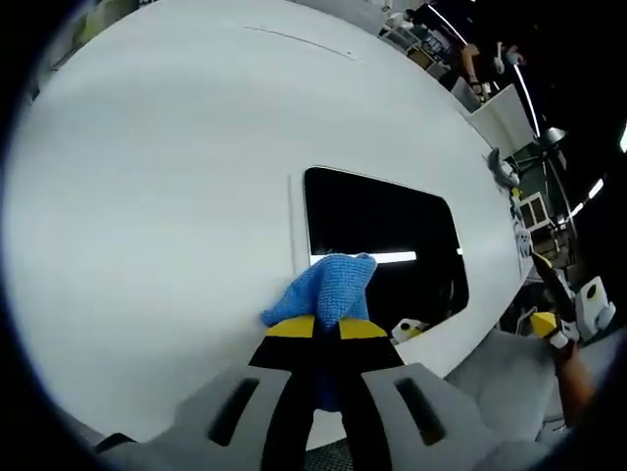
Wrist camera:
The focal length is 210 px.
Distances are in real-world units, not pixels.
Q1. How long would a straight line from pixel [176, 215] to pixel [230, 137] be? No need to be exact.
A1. Roughly 8cm

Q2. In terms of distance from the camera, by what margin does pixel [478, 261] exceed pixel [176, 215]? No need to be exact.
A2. Roughly 17cm

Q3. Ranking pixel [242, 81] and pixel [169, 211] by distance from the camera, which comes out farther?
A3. Pixel [242, 81]

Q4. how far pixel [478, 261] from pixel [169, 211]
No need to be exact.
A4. Roughly 42cm

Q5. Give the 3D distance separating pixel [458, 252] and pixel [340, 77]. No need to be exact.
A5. Roughly 34cm

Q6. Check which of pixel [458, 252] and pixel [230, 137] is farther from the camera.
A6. Pixel [458, 252]

